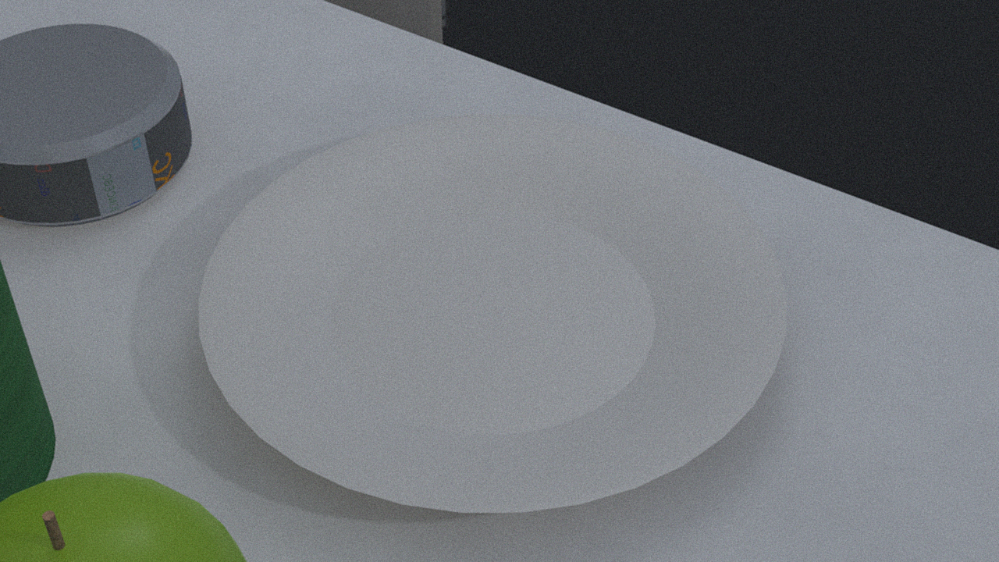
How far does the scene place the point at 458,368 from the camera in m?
0.423

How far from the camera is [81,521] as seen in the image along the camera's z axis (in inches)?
11.64

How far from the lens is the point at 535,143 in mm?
492

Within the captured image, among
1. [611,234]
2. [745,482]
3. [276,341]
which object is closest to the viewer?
[745,482]

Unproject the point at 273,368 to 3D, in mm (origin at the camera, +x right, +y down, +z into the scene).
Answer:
(-68, 26, 411)

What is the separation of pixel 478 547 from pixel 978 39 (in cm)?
163.1

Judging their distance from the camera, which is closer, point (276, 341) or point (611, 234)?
point (276, 341)

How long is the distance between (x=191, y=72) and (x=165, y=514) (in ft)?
0.944

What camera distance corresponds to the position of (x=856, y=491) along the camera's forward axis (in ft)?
1.284

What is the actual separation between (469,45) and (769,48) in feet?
1.297

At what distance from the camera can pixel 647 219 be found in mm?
466

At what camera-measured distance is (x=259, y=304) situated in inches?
16.99

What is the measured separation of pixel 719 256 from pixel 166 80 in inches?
8.00

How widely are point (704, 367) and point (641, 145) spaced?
0.105m

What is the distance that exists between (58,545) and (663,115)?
1.462 metres

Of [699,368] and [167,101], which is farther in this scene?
[167,101]

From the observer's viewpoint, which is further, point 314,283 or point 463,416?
point 314,283

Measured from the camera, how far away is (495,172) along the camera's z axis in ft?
1.595

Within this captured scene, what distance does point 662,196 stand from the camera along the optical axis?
47.1 centimetres

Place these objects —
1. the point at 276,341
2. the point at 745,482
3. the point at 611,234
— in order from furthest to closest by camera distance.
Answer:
1. the point at 611,234
2. the point at 276,341
3. the point at 745,482

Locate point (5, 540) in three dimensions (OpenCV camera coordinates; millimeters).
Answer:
(-105, 55, 293)

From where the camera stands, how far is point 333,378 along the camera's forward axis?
416mm

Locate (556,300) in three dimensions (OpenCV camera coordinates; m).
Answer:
(0.019, 0.006, 0.445)
